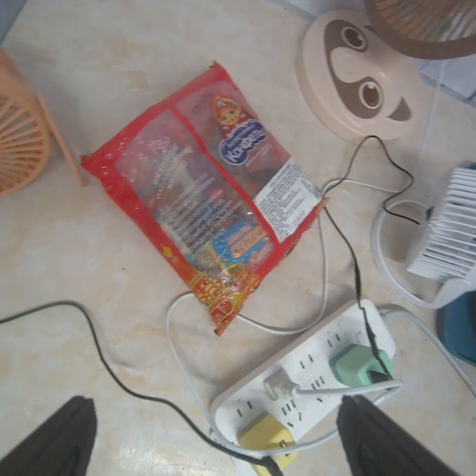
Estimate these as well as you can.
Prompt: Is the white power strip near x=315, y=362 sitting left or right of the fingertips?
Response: Hmm, right.

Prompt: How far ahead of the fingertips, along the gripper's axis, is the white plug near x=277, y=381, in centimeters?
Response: 12.1 cm.

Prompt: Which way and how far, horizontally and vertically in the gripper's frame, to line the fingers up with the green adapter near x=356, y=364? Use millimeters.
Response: The alignment correction needed for the green adapter near x=356, y=364 in gripper coordinates is 150 mm right and 132 mm down.

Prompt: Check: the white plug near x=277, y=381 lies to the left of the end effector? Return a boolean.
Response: False

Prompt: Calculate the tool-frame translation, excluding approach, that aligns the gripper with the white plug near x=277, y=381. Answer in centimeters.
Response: The in-plane displacement from the gripper axis to the white plug near x=277, y=381 amounts to 7.2 cm right and 15.0 cm down.

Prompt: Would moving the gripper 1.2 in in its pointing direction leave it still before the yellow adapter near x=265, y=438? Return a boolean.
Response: True

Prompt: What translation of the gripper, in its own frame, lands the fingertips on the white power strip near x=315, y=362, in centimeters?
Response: It's 12.1 cm right, 15.3 cm down and 14.6 cm forward.

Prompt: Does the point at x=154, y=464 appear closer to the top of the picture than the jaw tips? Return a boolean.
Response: False.

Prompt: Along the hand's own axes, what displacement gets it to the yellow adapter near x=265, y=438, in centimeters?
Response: Using the gripper's own axes, the move from the fingertips to the yellow adapter near x=265, y=438 is 5.3 cm right, 16.1 cm down and 7.6 cm forward.

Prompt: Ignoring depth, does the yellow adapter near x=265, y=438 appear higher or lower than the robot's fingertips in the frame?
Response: The yellow adapter near x=265, y=438 is lower in the frame.

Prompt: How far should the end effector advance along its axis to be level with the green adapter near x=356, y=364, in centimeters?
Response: Something like 12.5 cm.

